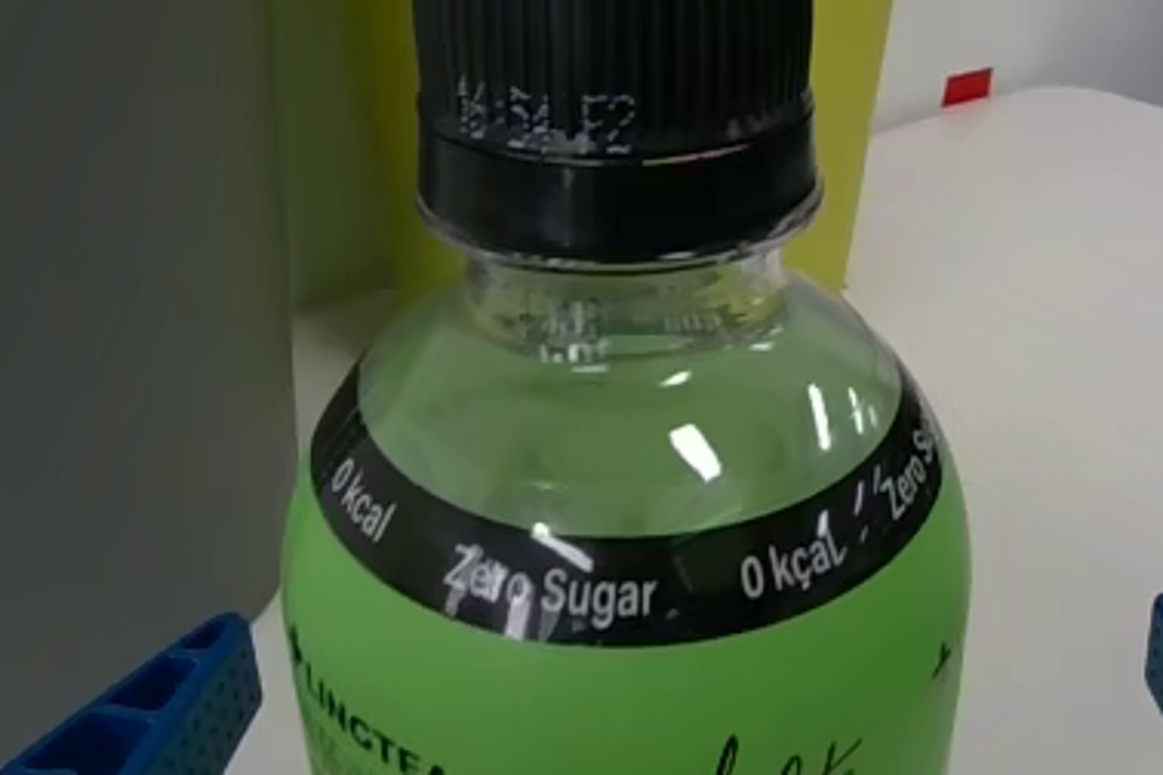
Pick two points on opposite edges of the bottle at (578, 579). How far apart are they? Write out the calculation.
True size ≈ 5.7 cm
Opposite edges: (284, 579), (967, 579)
Size in pixels = 967 − 284 = 683 px
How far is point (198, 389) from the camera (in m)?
0.276
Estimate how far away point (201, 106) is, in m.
0.255
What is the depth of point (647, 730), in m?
0.086
